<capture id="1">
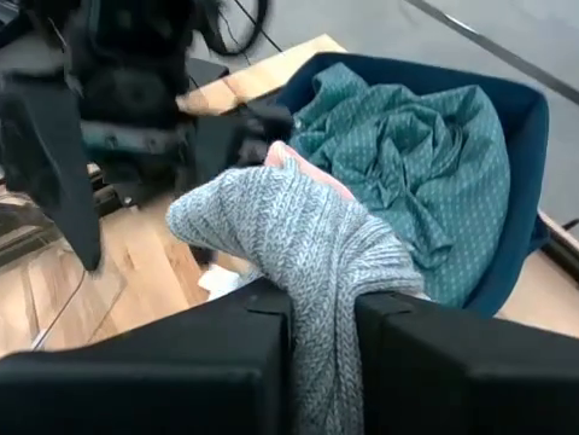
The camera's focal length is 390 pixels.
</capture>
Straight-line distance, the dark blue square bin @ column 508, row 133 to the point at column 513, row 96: 1.6 inches.
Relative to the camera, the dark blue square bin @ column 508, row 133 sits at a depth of 17.7 inches.
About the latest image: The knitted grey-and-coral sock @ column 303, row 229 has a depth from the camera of 3.5 inches.
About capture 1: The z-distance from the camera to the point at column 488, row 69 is 79.1 inches.
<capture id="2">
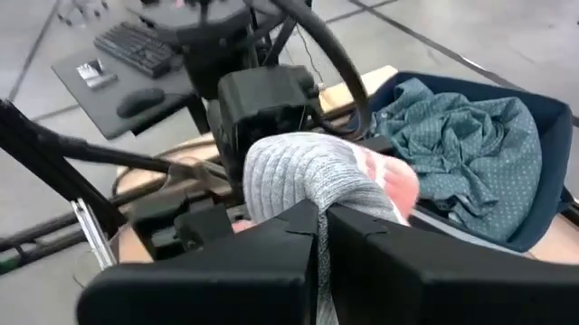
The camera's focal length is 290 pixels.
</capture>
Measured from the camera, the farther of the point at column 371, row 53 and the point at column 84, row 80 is the point at column 371, row 53.
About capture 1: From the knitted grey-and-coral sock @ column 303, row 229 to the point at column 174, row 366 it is 2.3 inches.
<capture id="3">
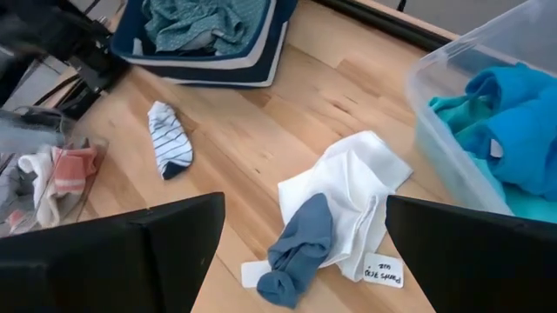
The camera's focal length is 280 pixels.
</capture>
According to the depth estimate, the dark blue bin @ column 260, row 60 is 16.6 inches from the camera.
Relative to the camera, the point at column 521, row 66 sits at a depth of 11.0 inches.
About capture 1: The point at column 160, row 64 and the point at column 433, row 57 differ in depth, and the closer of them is the point at column 160, row 64.
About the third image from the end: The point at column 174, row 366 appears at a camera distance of 1.3 inches.
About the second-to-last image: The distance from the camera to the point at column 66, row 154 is 18.1 inches.
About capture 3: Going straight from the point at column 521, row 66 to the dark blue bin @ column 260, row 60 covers 12.2 inches.
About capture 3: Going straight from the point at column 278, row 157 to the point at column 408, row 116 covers 8.0 inches.
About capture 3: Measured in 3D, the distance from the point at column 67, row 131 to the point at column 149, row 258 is 24.3 inches.
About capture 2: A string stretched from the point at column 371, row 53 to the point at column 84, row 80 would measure 87.7 inches.
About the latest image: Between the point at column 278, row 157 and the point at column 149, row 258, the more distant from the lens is the point at column 278, row 157.
